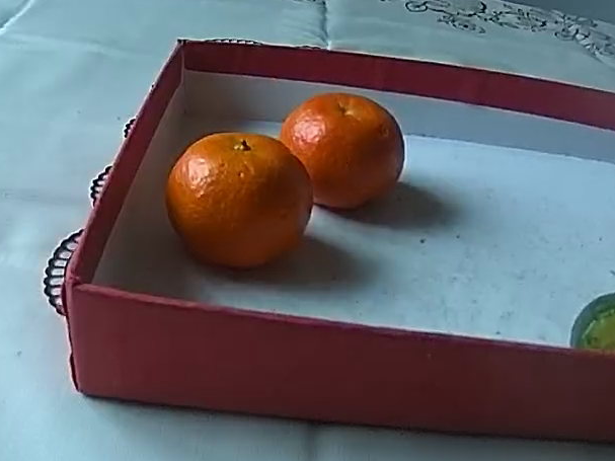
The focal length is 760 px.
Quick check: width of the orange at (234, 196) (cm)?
4.2 centimetres wide.
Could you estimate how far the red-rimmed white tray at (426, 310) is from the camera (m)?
I'd estimate 0.221 metres.
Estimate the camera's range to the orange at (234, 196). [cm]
Roughly 21.1 centimetres from the viewpoint.
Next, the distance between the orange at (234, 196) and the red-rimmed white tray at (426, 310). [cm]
Just about 6.6 centimetres.
